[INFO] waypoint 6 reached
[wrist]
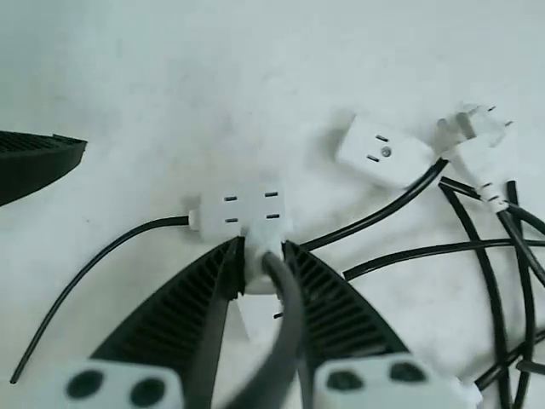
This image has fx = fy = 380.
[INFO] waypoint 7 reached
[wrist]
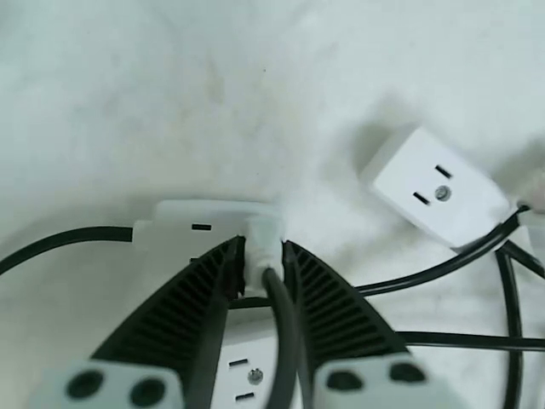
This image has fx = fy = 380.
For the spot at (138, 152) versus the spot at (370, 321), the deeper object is the spot at (138, 152).
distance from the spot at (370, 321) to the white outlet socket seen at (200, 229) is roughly 7.8 cm
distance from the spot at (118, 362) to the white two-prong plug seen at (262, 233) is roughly 6.3 cm
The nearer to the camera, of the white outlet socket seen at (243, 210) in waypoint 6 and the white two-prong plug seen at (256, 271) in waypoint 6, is the white two-prong plug.
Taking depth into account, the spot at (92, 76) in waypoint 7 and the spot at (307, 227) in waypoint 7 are 9.9 cm apart.
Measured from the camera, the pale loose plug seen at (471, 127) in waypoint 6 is 19.6 cm away.
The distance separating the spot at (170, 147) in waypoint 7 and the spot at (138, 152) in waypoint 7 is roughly 1.2 cm.
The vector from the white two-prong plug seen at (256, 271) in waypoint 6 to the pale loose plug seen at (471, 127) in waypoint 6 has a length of 13.9 cm.
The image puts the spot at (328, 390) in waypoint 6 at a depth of 7.1 cm.
